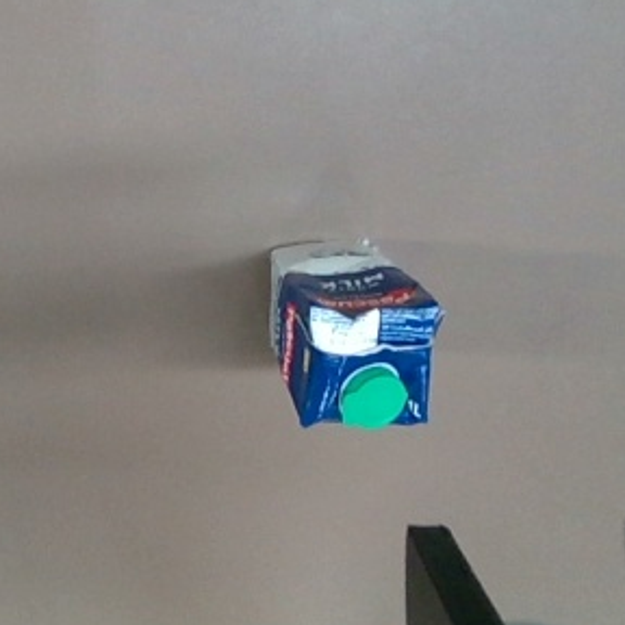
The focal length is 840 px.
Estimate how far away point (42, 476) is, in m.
0.636
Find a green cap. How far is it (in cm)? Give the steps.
Position in the image: (374, 396)
Edges: (341, 394), (406, 394)
Size in pixels = 406 − 341 = 65 px
Actual size ≈ 3.3 cm
Depth = focal length × actual size / size in pixels = 840 × 3.3 / 65 = 42.6 cm
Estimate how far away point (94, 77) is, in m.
0.571
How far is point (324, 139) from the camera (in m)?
0.577
